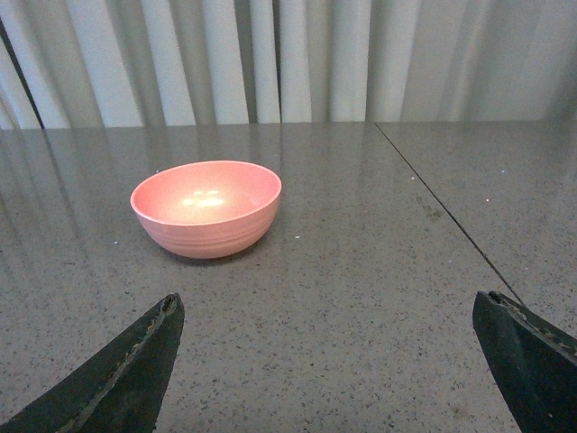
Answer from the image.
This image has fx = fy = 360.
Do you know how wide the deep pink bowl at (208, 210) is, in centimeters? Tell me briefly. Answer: The breadth of the deep pink bowl at (208, 210) is about 12.0 cm.
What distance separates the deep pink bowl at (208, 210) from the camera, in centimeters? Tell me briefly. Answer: The estimated depth of the deep pink bowl at (208, 210) from the camera is 39.2 cm.
